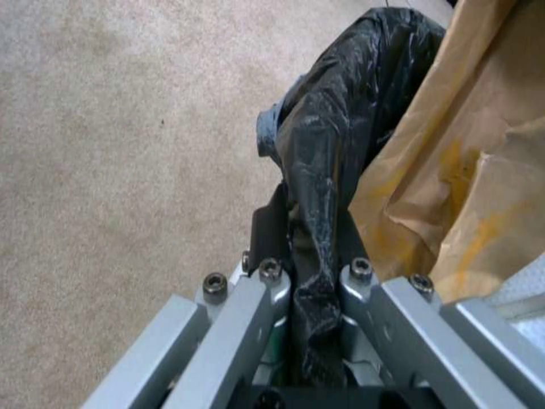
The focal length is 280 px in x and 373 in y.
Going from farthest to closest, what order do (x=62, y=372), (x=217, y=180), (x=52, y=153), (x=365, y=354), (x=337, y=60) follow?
(x=217, y=180)
(x=52, y=153)
(x=62, y=372)
(x=337, y=60)
(x=365, y=354)

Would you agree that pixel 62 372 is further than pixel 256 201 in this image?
No

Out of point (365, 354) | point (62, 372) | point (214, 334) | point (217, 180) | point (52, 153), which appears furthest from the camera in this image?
point (217, 180)

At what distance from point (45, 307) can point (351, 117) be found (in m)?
0.40

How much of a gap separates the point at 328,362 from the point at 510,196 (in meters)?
0.13

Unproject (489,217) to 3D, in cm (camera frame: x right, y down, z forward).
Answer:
(11.7, 0.6, 14.8)

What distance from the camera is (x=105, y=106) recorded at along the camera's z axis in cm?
47.2

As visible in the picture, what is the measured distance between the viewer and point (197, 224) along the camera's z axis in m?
0.48

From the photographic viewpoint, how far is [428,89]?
0.13m

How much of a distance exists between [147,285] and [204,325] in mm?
366

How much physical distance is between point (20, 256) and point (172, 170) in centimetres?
22.2

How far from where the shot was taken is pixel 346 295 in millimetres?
87

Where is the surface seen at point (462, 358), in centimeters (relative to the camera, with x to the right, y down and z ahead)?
(4.2, 2.6, 6.0)

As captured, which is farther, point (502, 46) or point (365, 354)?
point (502, 46)

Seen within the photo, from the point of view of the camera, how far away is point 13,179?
370 millimetres

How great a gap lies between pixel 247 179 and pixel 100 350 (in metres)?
0.33

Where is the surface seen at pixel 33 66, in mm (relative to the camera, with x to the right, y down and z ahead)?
(-377, -162, 437)

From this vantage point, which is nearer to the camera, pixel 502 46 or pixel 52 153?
pixel 502 46

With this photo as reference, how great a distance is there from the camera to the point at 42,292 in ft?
1.12

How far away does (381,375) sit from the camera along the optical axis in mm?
88

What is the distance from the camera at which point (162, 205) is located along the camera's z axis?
1.507ft

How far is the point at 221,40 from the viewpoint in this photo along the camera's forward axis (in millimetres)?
688
